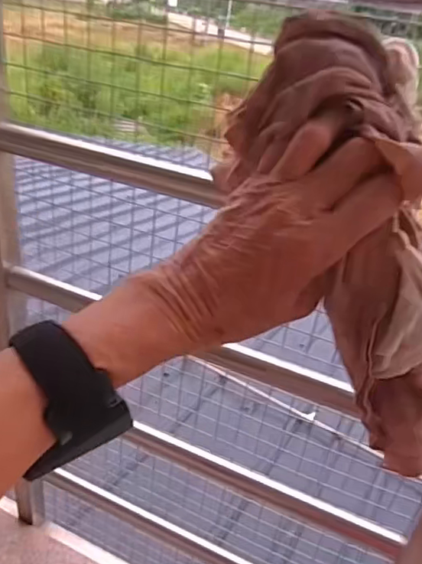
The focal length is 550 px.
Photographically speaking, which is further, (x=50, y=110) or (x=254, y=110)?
(x=50, y=110)

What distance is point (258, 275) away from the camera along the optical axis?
0.28 m

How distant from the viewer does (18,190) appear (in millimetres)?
462

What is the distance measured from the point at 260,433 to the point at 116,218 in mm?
212

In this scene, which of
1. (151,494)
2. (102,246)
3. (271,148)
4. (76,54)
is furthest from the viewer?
(151,494)

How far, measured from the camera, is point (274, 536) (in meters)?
0.49

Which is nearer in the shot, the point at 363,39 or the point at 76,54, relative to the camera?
the point at 363,39

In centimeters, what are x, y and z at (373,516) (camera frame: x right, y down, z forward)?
(13.0, 18.8, 42.0)

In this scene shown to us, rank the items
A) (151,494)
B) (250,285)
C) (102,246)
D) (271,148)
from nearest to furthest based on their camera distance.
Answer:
(250,285) < (271,148) < (102,246) < (151,494)

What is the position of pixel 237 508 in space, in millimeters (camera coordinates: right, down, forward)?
(25, 215, 493)

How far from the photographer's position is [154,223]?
0.43m

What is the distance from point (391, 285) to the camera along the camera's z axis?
28.6cm

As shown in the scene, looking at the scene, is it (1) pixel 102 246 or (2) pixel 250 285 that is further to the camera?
(1) pixel 102 246

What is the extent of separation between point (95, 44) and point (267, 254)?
0.22 metres

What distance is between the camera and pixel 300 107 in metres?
0.29

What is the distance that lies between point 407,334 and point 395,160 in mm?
85

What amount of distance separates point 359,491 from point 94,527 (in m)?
0.35

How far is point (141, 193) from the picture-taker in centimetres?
43.1

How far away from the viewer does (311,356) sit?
0.40m

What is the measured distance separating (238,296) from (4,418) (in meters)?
0.13

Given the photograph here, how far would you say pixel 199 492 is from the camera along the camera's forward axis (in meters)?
0.51

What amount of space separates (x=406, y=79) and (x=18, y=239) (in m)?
0.33

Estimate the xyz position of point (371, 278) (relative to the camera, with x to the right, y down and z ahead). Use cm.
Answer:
(8.2, 0.0, 28.9)
